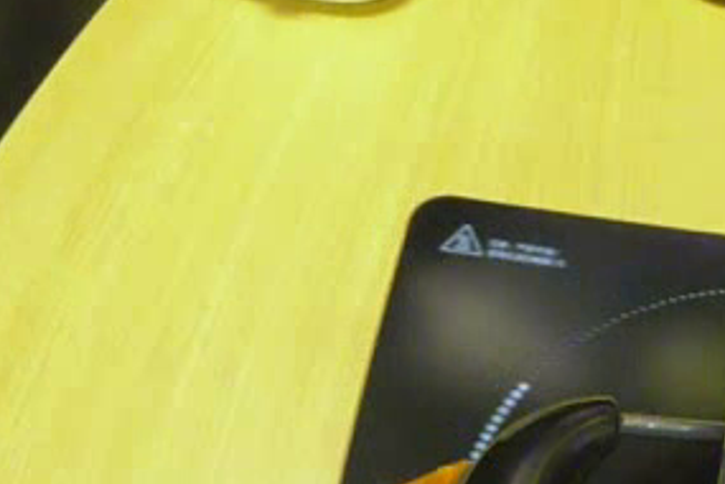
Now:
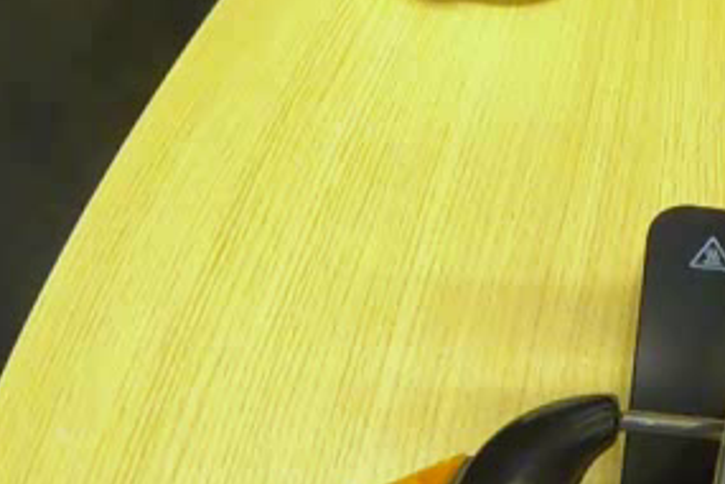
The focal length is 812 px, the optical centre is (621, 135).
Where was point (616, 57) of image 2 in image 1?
[441, 65]
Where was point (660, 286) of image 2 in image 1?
[419, 271]
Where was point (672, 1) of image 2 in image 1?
[505, 12]
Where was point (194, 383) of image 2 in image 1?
[43, 349]
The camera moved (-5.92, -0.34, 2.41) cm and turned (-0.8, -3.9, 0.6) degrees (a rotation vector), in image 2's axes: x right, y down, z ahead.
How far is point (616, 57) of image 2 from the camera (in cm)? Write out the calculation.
Match in image 1: (441, 65)
Lens distortion: too large to triangulate
Depth by eye ≈ 36.7 cm
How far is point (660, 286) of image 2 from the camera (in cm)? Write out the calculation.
Match in image 1: (419, 271)
Lens distortion: too large to triangulate
Depth by eye ≈ 23.7 cm
